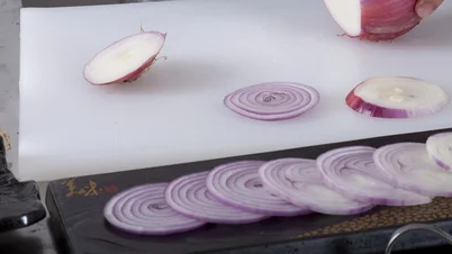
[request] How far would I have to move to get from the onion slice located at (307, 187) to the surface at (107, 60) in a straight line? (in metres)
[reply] 0.307
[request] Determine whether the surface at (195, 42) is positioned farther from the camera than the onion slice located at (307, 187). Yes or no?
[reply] yes
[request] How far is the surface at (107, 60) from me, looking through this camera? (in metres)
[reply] 1.344
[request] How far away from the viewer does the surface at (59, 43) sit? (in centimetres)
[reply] 142.0
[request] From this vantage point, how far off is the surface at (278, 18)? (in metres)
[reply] 1.486
